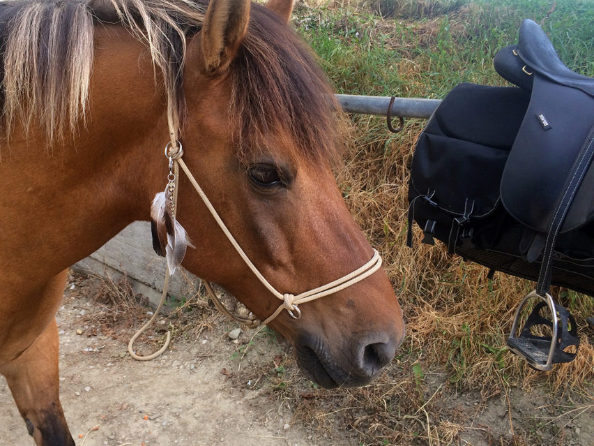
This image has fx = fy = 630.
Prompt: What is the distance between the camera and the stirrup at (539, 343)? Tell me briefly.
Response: From the viewpoint of this photo, the stirrup at (539, 343) is 1334 mm away.

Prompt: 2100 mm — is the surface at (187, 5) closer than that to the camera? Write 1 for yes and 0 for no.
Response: 1

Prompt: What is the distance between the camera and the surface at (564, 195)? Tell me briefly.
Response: Measured from the camera, the surface at (564, 195) is 1170 mm away.

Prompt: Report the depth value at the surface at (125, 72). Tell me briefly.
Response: Relative to the camera, the surface at (125, 72) sits at a depth of 1147 mm.

